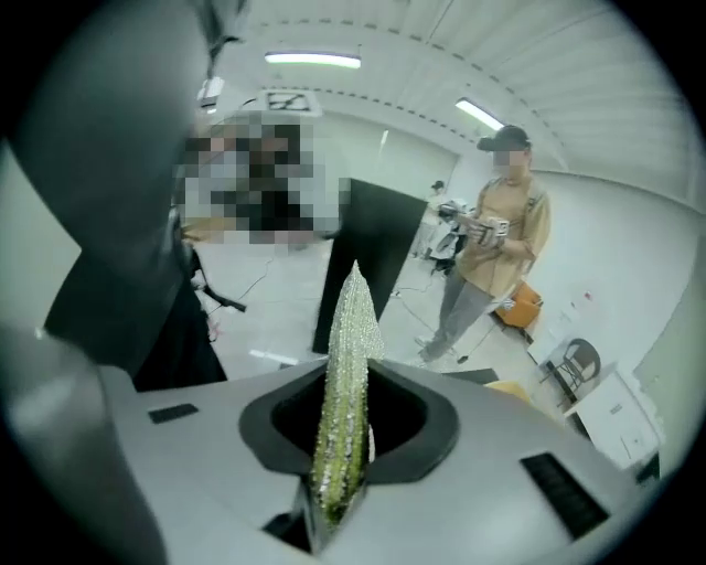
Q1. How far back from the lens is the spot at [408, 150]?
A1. 119.3 inches

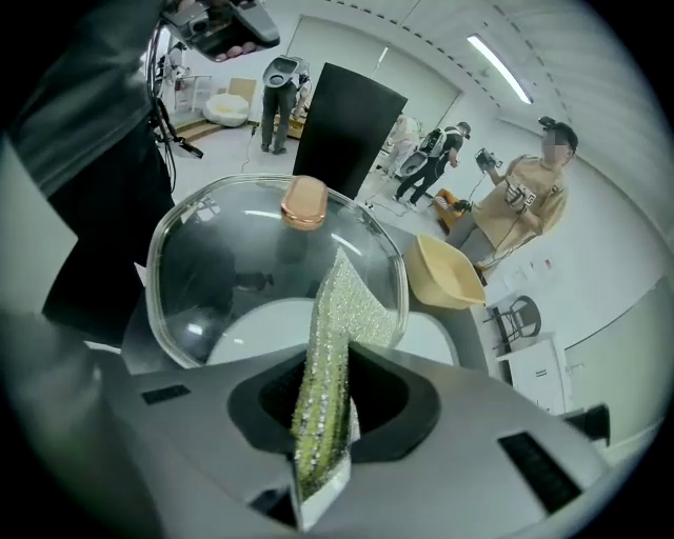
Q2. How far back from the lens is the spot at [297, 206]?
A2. 4.5 inches

